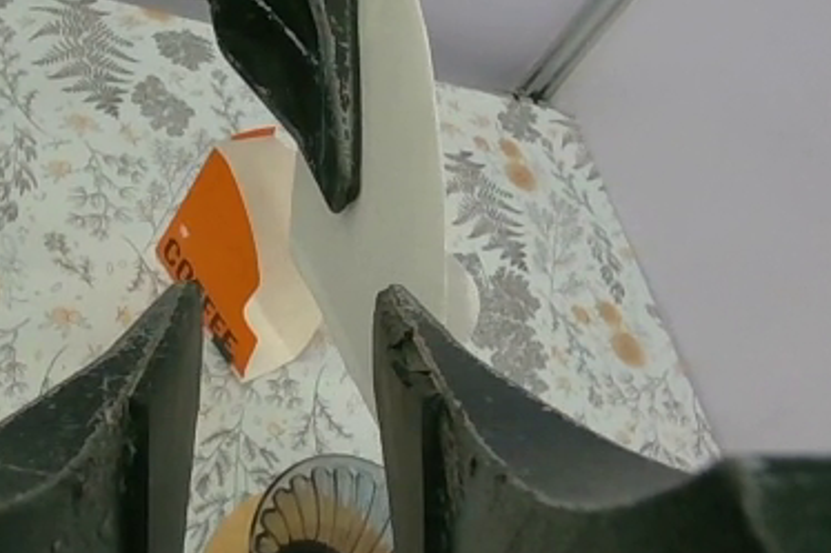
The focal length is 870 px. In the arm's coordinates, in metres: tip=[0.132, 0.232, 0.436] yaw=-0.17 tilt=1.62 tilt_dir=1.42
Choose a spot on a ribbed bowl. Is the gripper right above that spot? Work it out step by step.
Ribbed bowl: at (318, 549)
Where the gripper would land: below the picture
Gap right in the picture ≈ 0.157 m
Gap up in the picture ≈ 0.091 m
Picture right, in the arm's axes = (cos(yaw), sin(yaw)) = (cos(-0.17), sin(-0.17)) = (0.986, -0.169)
Picture up, in the arm's axes = (-sin(yaw), cos(yaw)) = (0.169, 0.986)
Move = gap right × picture right + gap up × picture up = 0.157 × (0.986, -0.169) + 0.091 × (0.169, 0.986) = (0.170, 0.063) m
New position = tip + move = (0.132, 0.232) + (0.170, 0.063) = (0.302, 0.295) m
Distance to move = √(0.170² + 0.063²) = 0.181 m
Lined up (within 0.02 m)? 0.181 ≥ 0.02, so no
